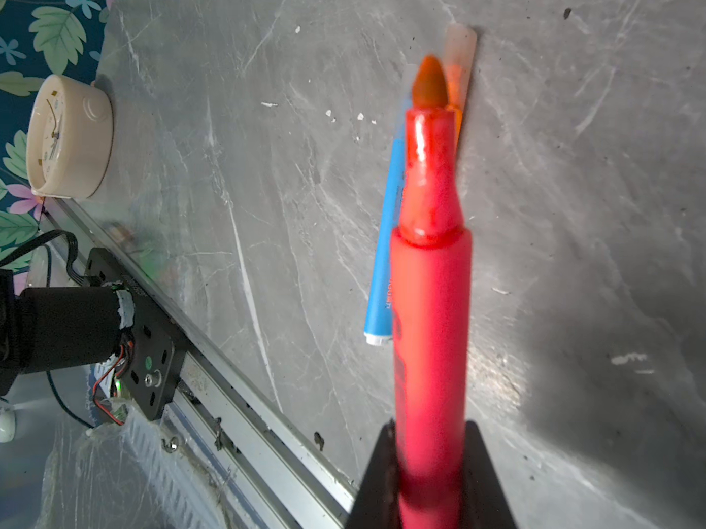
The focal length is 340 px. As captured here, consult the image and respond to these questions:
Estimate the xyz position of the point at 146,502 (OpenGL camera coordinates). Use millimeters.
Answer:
(-160, -180, -331)

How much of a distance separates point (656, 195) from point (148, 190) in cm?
41.1

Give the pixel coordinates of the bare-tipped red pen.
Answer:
(431, 294)

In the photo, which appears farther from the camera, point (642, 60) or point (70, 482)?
point (70, 482)

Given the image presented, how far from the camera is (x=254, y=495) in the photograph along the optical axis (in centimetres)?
24.8

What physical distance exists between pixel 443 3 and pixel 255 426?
27.0cm

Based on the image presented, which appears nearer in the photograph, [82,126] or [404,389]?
[404,389]

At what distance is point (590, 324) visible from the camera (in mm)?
120

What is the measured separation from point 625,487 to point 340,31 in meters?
0.263

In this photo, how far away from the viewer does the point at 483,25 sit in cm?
15.2

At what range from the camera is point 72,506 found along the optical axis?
16.70 inches

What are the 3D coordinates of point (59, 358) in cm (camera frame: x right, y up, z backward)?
(-21.9, -6.6, -32.4)

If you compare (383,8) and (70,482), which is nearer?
(383,8)

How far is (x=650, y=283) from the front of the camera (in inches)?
4.20

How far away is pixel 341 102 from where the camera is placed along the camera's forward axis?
21.3 centimetres

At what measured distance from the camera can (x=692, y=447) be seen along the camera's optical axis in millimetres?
99

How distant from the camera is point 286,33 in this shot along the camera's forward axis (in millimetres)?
251

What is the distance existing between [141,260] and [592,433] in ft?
1.296
